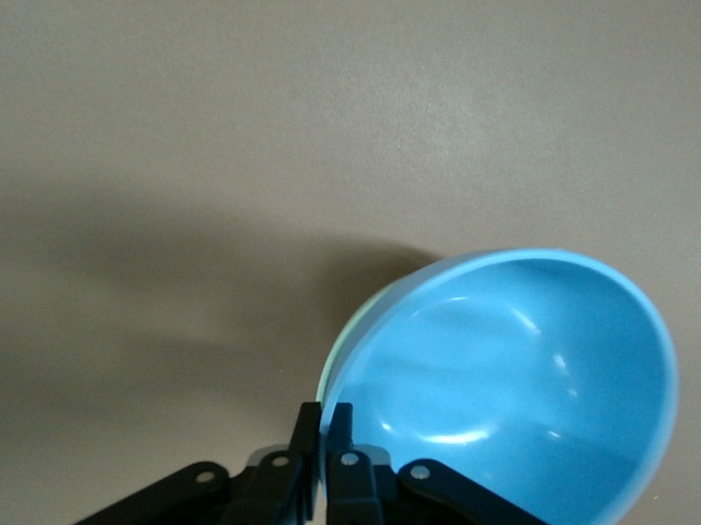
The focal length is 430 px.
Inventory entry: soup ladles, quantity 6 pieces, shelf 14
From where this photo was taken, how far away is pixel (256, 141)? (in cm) 20 cm.
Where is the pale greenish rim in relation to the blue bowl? The pale greenish rim is right behind the blue bowl, along its left edge.
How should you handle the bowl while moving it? Keep a steady but gentle grip on the rim so that it doesn't slip or bend.
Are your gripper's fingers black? Yes, they are.
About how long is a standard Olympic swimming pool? A standard Olympic swimming pool is 50 metres long.
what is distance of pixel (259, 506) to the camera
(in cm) 9 cm.
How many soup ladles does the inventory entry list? The entry lists 6 pieces.
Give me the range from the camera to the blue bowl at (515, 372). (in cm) 18 cm.
